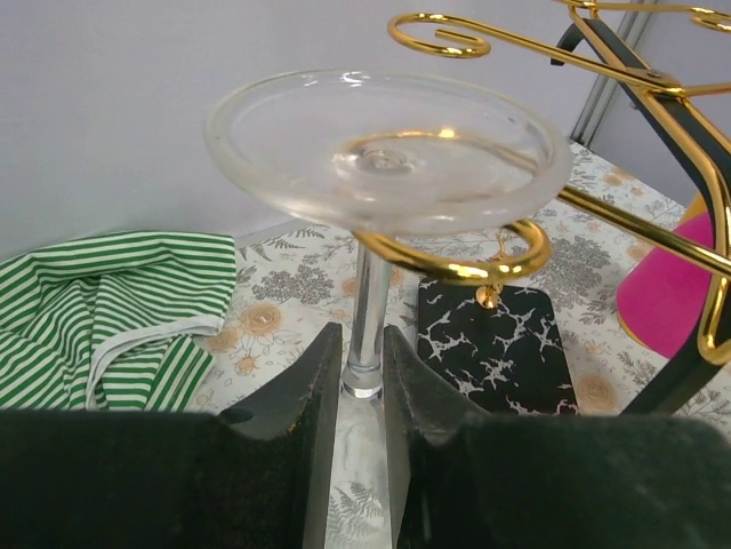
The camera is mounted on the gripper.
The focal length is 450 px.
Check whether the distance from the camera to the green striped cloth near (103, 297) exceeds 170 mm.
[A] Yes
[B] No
[A]
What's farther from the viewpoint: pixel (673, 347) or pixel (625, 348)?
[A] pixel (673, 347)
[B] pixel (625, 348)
[B]
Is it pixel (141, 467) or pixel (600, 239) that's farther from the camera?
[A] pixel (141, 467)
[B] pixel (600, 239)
[B]
